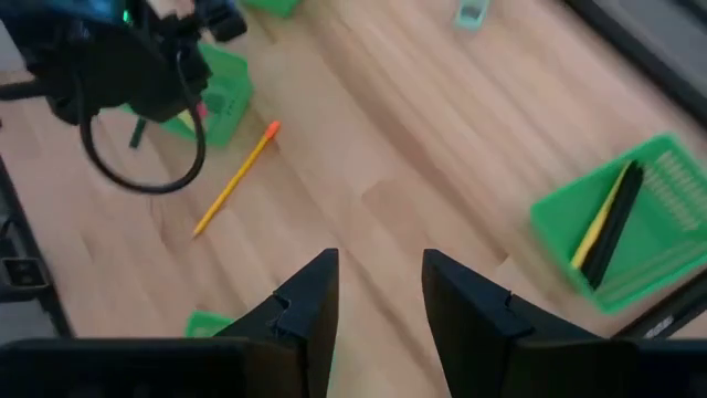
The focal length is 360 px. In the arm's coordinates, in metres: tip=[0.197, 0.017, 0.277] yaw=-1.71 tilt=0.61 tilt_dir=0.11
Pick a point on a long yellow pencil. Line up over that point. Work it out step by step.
Long yellow pencil: pixel (273, 127)
Spot straight below the gripper: (405, 279)
Gap right in the picture ~ -0.157 m
Gap up in the picture ~ 0.186 m
Picture right, in the arm's axes = (cos(yaw), sin(yaw)) = (cos(-1.71), sin(-1.71)) = (-0.139, -0.990)
Picture up, in the arm's axes = (-sin(yaw), cos(yaw)) = (0.990, -0.139)
Move = gap right * picture right + gap up * picture up = -0.157 * (-0.139, -0.990) + 0.186 * (0.990, -0.139) = (0.206, 0.130) m
Target = tip + move = (0.197, 0.017) + (0.206, 0.130) = (0.403, 0.147) m
Length of the move = sqrt(0.206**2 + 0.130**2) = 0.244 m
Lined up before the move (within 0.02 m)? 0.244 >= 0.02, so no
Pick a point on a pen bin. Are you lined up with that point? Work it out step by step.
Pen bin: pixel (661, 248)
Spot straight below the gripper: (405, 279)
Gap right in the picture ~ 0.259 m
Gap up in the picture ~ 0.029 m
Picture right, in the arm's axes = (cos(yaw), sin(yaw)) = (cos(-1.71), sin(-1.71)) = (-0.139, -0.990)
Picture up, in the arm's axes = (-sin(yaw), cos(yaw)) = (0.990, -0.139)
Move = gap right * picture right + gap up * picture up = 0.259 * (-0.139, -0.990) + 0.029 * (0.990, -0.139) = (-0.007, -0.260) m
Target = tip + move = (0.197, 0.017) + (-0.007, -0.260) = (0.190, -0.243) m
Length of the move = sqrt((-0.007)**2 + (-0.260)**2) = 0.260 m
Lined up (within 0.02 m)? 0.260 >= 0.02, so no
